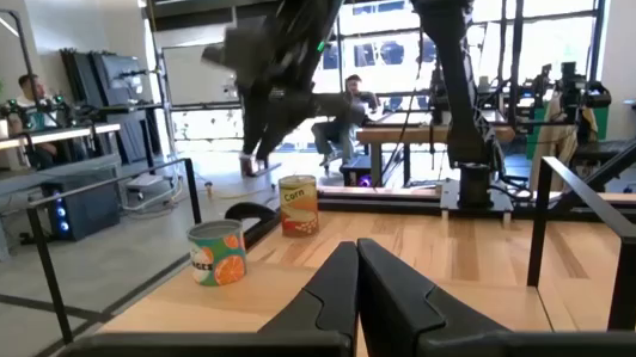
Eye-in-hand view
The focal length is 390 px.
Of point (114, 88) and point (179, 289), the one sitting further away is point (114, 88).
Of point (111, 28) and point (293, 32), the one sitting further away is point (111, 28).
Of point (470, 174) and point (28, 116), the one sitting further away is point (28, 116).
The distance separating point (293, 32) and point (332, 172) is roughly 3.63 m.
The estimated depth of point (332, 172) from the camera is 3.99 m.
